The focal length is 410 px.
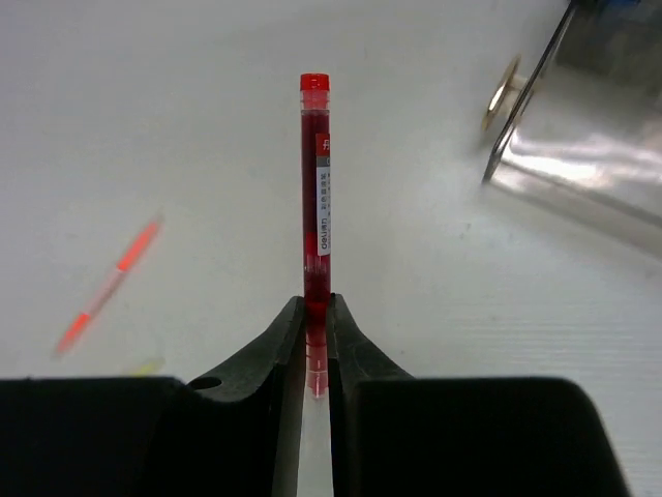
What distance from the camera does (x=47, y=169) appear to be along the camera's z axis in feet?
1.162

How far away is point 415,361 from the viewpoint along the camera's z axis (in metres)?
0.260

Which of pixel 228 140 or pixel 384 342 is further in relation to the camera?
pixel 228 140

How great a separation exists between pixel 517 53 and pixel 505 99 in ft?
0.104

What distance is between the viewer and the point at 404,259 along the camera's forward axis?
26.7cm

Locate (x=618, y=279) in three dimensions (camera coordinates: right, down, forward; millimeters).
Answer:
(165, 16, 234)

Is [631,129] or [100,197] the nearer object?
[631,129]

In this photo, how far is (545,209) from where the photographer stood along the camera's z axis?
0.247 m

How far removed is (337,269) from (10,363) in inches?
11.93

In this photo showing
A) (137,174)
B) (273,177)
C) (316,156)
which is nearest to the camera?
(316,156)

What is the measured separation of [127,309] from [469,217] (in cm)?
26.5

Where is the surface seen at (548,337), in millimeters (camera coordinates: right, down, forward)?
(128, 51, 241)

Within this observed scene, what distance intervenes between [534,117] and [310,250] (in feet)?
0.638

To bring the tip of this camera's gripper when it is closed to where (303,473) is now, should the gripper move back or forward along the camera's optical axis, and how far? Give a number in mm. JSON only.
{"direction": "back", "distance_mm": 53}

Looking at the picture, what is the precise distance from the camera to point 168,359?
12.13 inches

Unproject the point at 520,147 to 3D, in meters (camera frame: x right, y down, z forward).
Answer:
(0.116, -0.064, 0.250)

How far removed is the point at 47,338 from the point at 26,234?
3.68 inches

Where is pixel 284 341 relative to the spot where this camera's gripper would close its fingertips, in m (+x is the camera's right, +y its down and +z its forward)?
(-0.006, 0.002, -0.051)

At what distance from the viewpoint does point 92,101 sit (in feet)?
1.137

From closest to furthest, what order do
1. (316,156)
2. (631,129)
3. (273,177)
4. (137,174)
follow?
(316,156) < (631,129) < (273,177) < (137,174)

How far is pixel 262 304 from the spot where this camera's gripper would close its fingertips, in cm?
15.0

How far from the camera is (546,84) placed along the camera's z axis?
249 millimetres

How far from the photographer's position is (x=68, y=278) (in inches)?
13.36

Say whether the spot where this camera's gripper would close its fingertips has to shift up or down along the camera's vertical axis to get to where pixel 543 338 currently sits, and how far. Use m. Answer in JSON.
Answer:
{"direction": "down", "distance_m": 0.032}

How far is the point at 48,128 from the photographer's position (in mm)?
357

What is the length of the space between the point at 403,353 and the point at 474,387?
23.8 cm

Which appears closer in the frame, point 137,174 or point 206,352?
point 206,352
